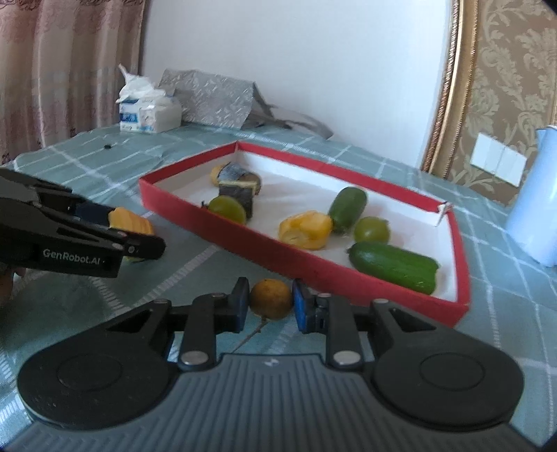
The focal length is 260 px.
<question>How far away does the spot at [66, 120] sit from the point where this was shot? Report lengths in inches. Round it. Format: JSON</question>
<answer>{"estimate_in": 31}</answer>
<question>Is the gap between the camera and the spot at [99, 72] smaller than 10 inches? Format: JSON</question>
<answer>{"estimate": false}</answer>
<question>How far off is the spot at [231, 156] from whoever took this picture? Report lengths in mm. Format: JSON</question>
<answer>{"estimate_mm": 375}</answer>
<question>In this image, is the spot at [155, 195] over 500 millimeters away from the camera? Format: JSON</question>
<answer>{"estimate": false}</answer>
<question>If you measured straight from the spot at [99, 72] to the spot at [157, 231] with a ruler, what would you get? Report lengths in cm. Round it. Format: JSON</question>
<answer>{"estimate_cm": 108}</answer>
